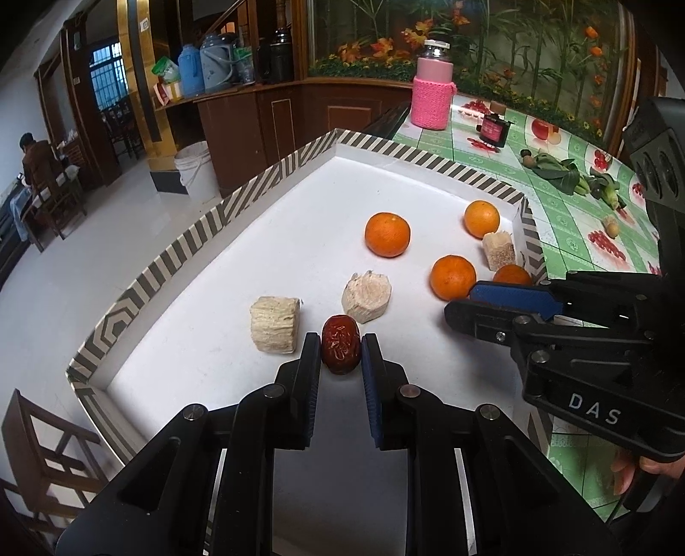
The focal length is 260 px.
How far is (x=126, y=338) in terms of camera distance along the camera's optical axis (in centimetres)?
11.4

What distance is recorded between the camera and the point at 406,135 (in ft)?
1.282

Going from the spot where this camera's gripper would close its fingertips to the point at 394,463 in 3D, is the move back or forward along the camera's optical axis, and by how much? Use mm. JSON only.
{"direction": "back", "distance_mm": 29}

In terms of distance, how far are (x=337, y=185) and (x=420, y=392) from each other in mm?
214

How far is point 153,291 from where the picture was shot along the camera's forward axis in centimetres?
12.7

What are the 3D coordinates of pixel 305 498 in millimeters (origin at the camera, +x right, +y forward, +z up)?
(-16, 90, -101)

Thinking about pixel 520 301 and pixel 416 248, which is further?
pixel 416 248

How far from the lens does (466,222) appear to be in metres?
0.209

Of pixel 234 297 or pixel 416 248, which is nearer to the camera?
pixel 234 297

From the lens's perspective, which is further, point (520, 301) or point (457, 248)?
point (457, 248)

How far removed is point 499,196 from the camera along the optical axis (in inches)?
9.14

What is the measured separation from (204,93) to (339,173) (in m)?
1.435

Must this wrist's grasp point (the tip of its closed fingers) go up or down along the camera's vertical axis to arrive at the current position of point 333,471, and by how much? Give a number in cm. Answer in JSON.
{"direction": "down", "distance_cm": 5.5}

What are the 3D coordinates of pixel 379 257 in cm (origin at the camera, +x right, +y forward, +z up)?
(2.9, 18.8, 1.6)

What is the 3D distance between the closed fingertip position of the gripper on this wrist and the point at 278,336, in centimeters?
3.1

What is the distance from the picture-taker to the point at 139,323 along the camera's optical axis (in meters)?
0.122

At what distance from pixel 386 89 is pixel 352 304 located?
1.280 m

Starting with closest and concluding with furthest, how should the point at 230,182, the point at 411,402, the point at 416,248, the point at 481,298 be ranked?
the point at 411,402
the point at 481,298
the point at 416,248
the point at 230,182

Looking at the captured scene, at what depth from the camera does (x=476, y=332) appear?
11.3 cm

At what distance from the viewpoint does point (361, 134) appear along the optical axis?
0.844 ft

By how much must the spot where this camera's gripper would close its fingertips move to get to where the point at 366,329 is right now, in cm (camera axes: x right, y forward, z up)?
(1.6, 2.0, 0.6)

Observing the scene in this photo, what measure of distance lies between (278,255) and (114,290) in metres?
1.550

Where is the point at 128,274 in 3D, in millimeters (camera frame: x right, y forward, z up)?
(-1235, 1185, 31)

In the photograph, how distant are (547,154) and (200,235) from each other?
561 mm

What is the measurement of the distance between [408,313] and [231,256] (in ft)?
0.413

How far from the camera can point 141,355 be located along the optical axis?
0.398 feet

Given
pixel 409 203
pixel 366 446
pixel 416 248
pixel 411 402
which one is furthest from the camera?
pixel 409 203
